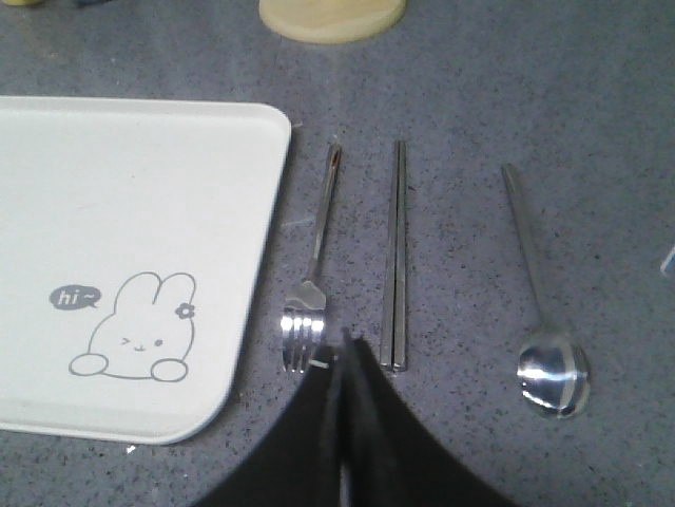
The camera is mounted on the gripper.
If this photo were printed on thin paper, held up to a light and viewed from the back, on which side would the grey rabbit drawing be: left or right?
right
If arms enter from the left and right edges of the photo and the nearer arm always does the grasp, should the right arm take the grey rabbit drawing?
no
Is the white plate at [137, 203] most distant from the left or right edge of the photo?
right
